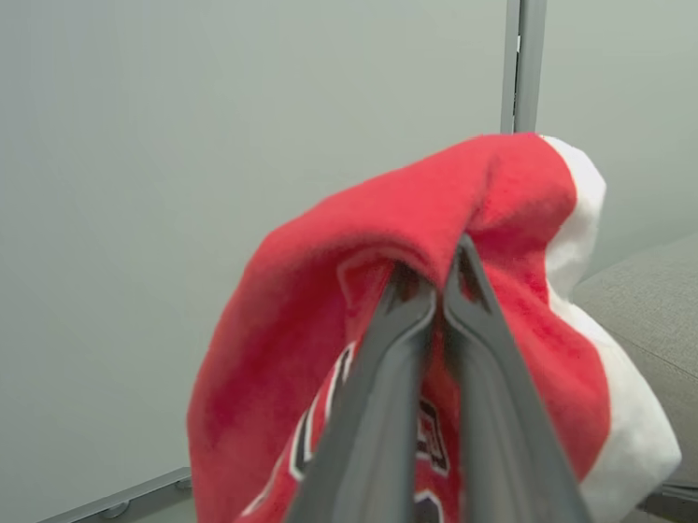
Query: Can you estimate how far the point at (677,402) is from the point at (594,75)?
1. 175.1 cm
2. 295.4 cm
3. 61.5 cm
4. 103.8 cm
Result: 3
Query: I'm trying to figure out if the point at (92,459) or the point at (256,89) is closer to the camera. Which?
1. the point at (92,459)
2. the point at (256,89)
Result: 2
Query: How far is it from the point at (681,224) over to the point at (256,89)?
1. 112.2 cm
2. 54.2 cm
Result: 1
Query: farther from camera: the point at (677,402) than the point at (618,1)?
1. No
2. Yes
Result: 1
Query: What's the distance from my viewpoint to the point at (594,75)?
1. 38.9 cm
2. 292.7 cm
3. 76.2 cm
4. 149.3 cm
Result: 3
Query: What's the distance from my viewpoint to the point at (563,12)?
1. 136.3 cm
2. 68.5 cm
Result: 2
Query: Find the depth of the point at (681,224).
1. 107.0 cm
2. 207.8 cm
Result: 1
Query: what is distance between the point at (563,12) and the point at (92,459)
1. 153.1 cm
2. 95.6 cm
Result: 2
